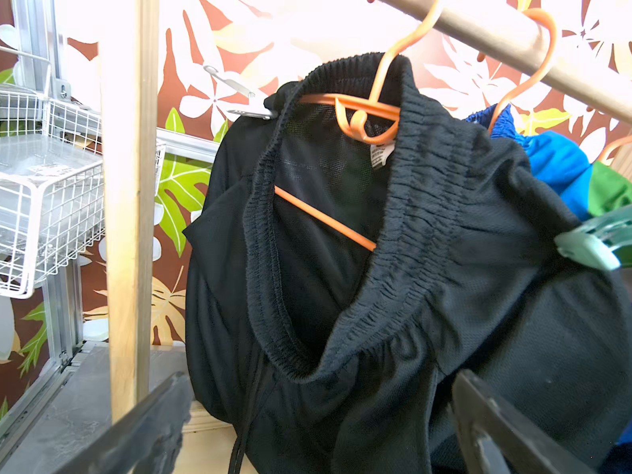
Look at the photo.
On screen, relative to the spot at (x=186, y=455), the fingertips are higher.
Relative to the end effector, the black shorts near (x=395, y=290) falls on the right.
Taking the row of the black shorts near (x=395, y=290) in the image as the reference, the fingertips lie below it.
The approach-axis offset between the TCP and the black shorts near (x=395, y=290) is 7.8cm.
